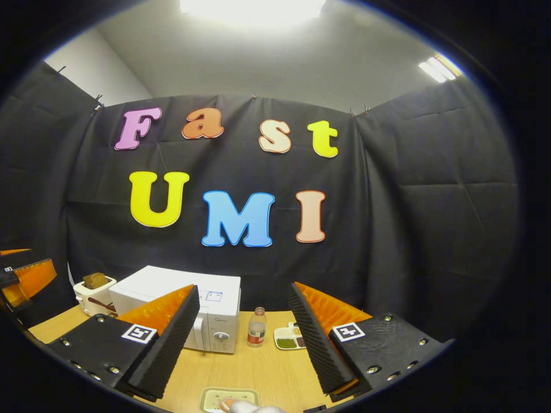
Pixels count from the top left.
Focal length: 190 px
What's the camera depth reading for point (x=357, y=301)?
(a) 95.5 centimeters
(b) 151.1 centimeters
a

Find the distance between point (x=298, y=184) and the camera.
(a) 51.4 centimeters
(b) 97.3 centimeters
b

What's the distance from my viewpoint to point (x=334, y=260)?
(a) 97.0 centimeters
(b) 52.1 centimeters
a

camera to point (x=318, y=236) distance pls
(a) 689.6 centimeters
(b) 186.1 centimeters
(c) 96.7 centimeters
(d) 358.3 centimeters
c

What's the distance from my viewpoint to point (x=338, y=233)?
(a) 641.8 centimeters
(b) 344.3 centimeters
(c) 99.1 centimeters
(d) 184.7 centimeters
c

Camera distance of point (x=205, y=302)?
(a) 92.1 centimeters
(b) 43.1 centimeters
b

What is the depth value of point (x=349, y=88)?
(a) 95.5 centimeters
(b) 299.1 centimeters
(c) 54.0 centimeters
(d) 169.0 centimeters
d

